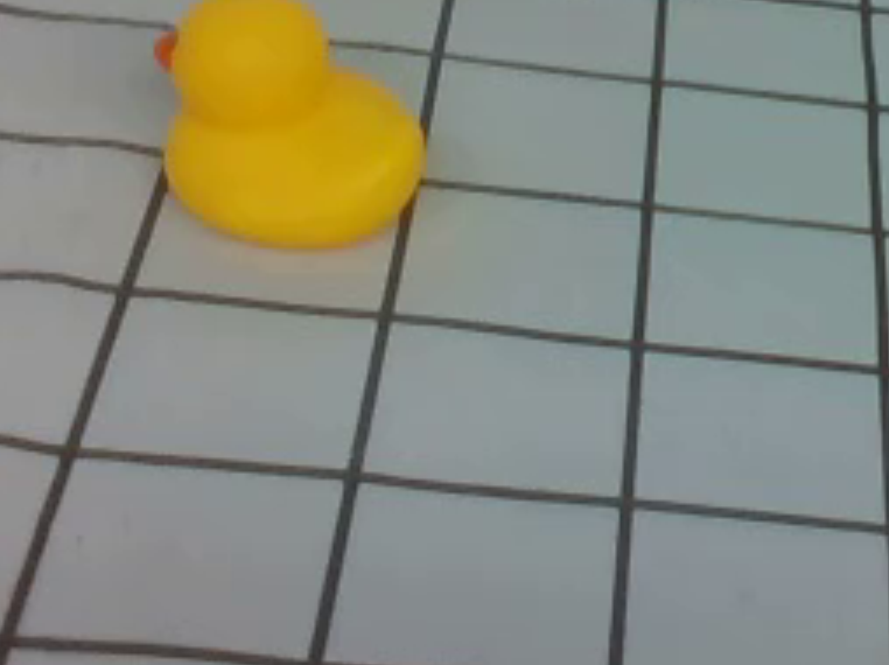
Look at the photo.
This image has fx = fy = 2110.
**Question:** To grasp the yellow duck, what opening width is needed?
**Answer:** 51 millimeters

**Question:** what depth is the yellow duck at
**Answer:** 390 millimeters

